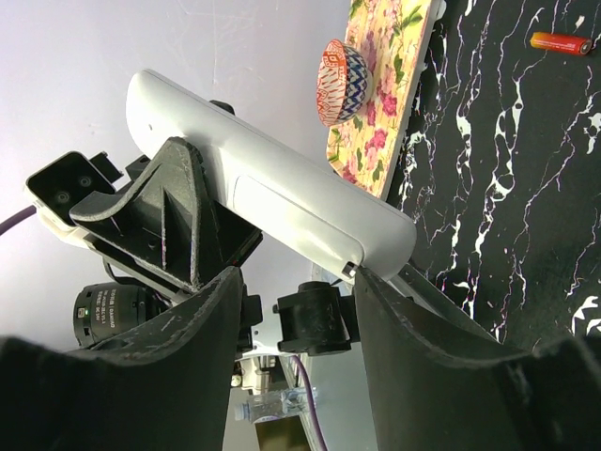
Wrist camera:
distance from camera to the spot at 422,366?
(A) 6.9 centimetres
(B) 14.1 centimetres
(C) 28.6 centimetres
(A)
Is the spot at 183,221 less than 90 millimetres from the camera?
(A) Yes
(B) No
(B)
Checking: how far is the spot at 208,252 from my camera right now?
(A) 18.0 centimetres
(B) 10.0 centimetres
(A)
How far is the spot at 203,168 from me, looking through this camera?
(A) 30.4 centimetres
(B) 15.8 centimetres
(B)
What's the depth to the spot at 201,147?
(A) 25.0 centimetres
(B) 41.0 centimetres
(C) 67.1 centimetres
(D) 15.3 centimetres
(D)
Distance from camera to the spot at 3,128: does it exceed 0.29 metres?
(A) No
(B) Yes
(B)
